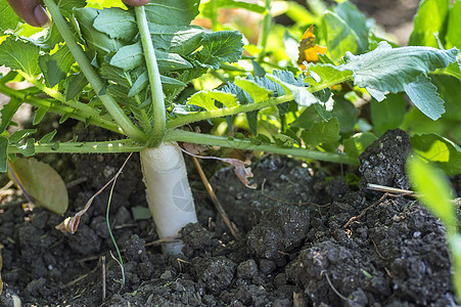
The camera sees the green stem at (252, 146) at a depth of 26.4 inches.
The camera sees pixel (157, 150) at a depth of 25.3 inches.
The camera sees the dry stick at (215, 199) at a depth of 28.3 inches.
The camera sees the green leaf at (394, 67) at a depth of 22.0 inches.
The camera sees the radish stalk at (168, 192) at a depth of 26.2 inches.
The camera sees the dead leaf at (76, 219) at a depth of 25.7 inches.
